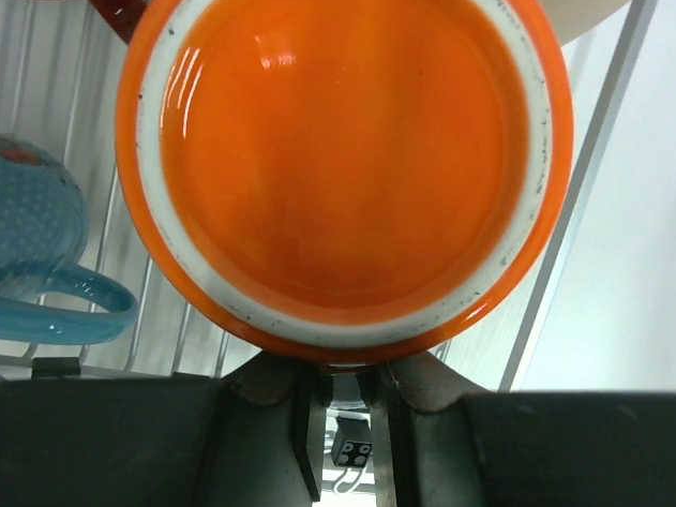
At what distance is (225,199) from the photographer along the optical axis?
0.09 metres

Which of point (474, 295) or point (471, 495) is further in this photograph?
point (474, 295)

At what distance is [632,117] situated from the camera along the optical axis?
32.4 cm

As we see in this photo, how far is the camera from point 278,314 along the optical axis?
0.279 feet

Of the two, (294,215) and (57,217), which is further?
(57,217)

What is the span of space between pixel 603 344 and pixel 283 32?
39.7 centimetres

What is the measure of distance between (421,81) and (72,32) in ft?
0.76

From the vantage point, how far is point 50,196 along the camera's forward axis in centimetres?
17.6

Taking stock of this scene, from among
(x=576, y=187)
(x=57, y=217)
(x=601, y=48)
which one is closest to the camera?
(x=57, y=217)

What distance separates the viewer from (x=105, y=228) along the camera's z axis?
253 millimetres

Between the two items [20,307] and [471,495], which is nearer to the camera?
[471,495]

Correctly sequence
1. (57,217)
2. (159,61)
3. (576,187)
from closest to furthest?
(159,61) → (57,217) → (576,187)

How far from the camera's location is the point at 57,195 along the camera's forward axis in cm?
18.1

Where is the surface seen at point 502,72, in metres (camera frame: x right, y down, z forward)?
(0.032, -0.035, 0.081)

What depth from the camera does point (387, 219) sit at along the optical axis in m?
0.09

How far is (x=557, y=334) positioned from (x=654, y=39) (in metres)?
0.24

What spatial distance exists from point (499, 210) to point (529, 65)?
0.03 m

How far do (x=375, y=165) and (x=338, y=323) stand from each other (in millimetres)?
34

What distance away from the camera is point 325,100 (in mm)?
88

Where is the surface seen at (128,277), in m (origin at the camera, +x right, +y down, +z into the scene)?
(-0.131, 0.015, 0.262)

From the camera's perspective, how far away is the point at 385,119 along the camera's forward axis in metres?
0.09

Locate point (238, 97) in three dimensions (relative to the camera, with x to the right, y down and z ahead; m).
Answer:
(-0.021, -0.033, 0.087)
